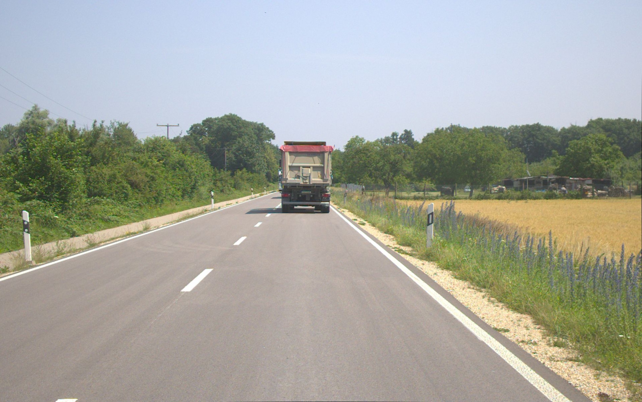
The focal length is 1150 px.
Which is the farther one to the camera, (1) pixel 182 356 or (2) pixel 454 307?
(2) pixel 454 307

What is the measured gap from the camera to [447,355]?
10.4m

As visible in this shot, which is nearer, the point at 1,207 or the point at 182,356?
the point at 182,356

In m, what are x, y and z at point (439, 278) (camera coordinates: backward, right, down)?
(-18.41, 1.93, 1.30)

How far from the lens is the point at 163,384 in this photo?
879 centimetres

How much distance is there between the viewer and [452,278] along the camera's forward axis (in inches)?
746

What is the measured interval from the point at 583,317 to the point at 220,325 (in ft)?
12.9

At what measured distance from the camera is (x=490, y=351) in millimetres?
10446

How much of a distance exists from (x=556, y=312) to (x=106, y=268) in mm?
10373

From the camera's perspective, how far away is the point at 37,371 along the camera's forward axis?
30.8 feet

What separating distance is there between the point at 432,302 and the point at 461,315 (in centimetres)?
142

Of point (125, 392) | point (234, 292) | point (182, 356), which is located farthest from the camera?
point (234, 292)

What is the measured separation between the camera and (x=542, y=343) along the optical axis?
1143 cm

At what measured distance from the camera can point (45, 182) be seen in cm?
4465

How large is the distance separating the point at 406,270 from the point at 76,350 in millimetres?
10079

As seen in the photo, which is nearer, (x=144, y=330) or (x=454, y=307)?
(x=144, y=330)

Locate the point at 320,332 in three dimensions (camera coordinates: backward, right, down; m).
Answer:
(-11.71, 0.02, 1.38)

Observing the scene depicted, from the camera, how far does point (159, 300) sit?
1489cm

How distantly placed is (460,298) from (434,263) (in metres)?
7.30

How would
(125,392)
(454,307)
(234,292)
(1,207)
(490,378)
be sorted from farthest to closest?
1. (1,207)
2. (234,292)
3. (454,307)
4. (490,378)
5. (125,392)

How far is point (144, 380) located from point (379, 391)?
5.89 ft

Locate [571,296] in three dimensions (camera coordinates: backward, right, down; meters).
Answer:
(-13.36, 2.95, 1.15)

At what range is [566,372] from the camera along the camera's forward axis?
959cm
